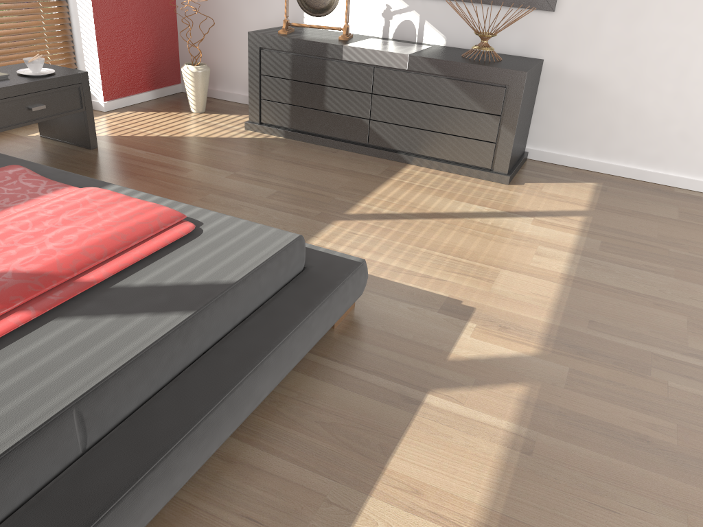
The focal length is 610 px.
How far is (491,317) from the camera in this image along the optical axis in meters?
2.15

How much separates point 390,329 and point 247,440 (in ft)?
2.20

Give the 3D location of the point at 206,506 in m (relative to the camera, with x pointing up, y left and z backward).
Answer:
(-0.55, 0.33, -1.37)

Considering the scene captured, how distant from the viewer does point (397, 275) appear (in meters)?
2.38

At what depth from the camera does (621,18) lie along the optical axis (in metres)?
3.33

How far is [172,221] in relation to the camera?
187cm

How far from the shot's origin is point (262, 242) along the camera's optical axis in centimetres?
186

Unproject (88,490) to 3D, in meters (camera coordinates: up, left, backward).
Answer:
(-0.43, 0.50, -1.16)

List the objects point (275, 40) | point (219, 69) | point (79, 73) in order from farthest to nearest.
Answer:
1. point (219, 69)
2. point (275, 40)
3. point (79, 73)

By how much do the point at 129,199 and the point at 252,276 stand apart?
0.57 meters

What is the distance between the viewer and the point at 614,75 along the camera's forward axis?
3458mm

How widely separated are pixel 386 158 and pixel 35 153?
196 cm

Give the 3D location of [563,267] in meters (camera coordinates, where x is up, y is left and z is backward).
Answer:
(-0.02, -0.88, -2.53)

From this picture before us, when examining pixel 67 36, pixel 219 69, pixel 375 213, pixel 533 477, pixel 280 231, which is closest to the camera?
pixel 533 477

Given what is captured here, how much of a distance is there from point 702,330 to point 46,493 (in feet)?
6.89

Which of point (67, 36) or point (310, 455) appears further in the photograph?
point (67, 36)

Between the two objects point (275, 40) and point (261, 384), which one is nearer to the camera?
point (261, 384)

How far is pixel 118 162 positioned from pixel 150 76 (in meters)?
1.45

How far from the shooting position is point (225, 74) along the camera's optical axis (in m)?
4.56

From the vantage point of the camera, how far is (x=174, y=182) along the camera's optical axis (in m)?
3.08

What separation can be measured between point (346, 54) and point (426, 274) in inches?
66.5

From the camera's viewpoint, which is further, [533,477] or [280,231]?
[280,231]

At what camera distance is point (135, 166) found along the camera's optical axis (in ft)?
10.7
